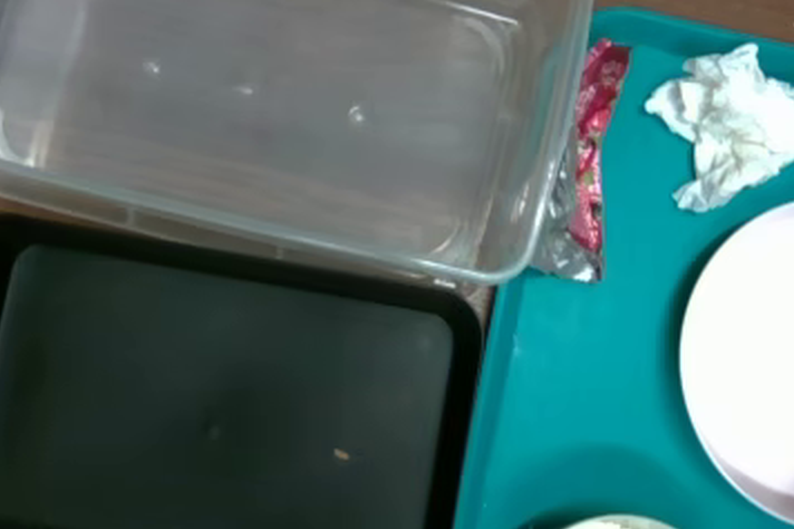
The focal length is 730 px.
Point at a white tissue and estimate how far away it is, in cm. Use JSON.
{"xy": [730, 108], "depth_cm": 40.2}
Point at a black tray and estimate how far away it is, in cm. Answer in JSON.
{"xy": [195, 405], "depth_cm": 39.7}
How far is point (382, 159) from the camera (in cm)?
41.6
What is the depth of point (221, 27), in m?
0.415
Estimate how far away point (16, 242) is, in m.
0.392
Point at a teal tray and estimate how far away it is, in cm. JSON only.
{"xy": [585, 449], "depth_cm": 41.1}
